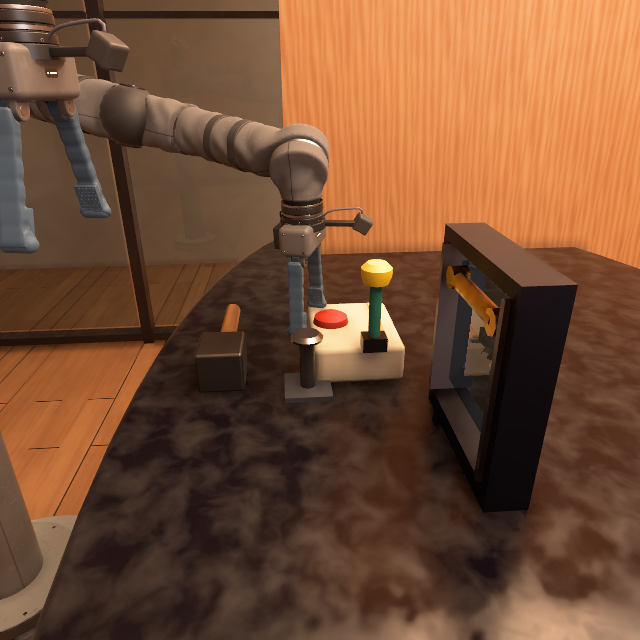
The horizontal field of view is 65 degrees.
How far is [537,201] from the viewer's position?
4.463ft

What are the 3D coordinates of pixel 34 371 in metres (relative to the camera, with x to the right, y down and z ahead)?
(-1.330, 0.240, 2.353)

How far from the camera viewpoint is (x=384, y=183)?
1.310 metres

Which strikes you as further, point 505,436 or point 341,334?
point 341,334

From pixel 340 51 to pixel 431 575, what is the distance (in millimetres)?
1114

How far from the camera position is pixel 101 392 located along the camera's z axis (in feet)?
7.174

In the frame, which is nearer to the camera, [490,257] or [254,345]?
[490,257]

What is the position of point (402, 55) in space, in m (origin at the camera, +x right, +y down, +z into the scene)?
(0.194, -0.622, 1.188)

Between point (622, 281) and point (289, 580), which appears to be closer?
point (289, 580)

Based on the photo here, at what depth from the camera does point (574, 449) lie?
63.6 centimetres

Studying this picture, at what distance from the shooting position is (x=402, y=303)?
41.92 inches

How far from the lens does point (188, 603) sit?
45.0cm

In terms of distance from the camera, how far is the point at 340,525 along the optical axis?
0.529 m

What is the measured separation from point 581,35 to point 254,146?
95.8 centimetres

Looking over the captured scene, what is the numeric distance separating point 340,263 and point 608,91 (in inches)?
31.04

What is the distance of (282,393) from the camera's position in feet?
2.482

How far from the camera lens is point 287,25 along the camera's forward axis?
1.145 m

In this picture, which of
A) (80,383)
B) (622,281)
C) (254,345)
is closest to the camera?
(254,345)

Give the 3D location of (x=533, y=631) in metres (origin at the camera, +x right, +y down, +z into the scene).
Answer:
(0.180, 0.262, 0.425)

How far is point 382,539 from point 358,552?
0.098 ft

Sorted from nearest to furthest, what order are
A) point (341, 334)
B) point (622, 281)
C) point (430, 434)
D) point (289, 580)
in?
point (289, 580)
point (430, 434)
point (341, 334)
point (622, 281)

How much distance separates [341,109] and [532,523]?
3.350ft

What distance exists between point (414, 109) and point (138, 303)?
1752 millimetres
